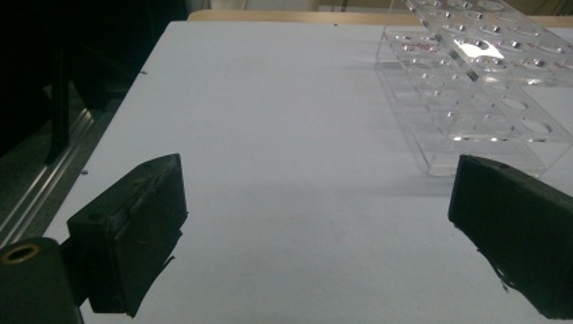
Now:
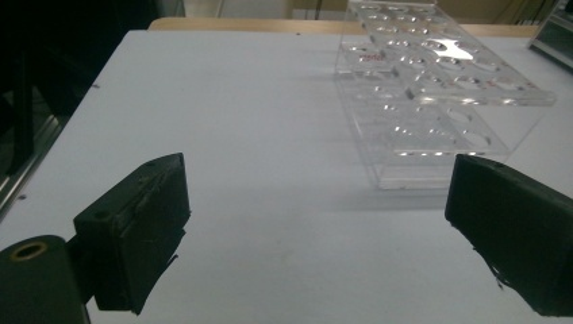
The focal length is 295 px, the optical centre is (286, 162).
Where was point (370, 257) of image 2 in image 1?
[425, 241]
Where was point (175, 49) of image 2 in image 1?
[215, 38]
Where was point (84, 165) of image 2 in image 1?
[138, 145]
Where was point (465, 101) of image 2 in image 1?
[532, 83]
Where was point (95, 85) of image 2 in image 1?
[143, 72]
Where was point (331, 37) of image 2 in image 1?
[369, 27]
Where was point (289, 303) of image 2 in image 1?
[346, 281]
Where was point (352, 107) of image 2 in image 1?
[395, 95]
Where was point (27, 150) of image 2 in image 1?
[63, 141]
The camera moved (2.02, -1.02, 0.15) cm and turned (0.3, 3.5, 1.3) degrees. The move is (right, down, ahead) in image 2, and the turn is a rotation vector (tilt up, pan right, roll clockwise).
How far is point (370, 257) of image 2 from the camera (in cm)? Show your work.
Match in image 1: (425, 241)
Lens distortion: small
Corrected for the turn = (425, 241) rotated by (-0.3, -3.5, -1.3) degrees = (405, 238)
Shift in x = 405 - 370 = 35 px
Pixels from centre = 405 - 286 = 119 px
Depth = (focal length × move right - pixels from centre × move ahead) / shift = (295 × 2.02 - 119 × 0.15) / 35 = (595.9 - 17.85) / 35 = 578.05 / 35 = 16.5 cm
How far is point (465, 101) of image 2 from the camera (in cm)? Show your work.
Match in image 1: (532, 83)
Lens distortion: small
Corrected for the turn = (532, 83) rotated by (-0.3, -3.5, -1.3) degrees = (501, 83)
Shift in x = 501 - 465 = 36 px
Pixels from centre = 501 - 286 = 215 px
Depth = (focal length × move right - pixels from centre × move ahead) / shift = (295 × 2.02 - 215 × 0.15) / 36 = (595.9 - 32.25) / 36 = 563.65 / 36 = 15.7 cm
